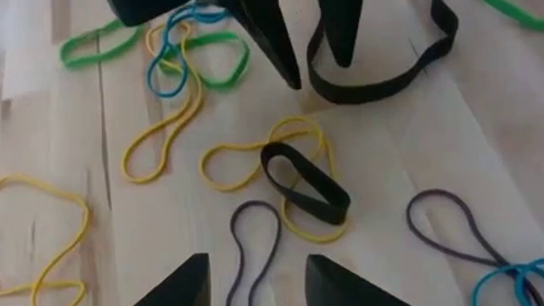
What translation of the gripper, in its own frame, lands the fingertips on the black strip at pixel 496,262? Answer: 12.2 centimetres to the right, 4.0 centimetres down and 7.9 centimetres forward.
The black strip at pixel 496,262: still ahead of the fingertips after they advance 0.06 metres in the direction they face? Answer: Yes.
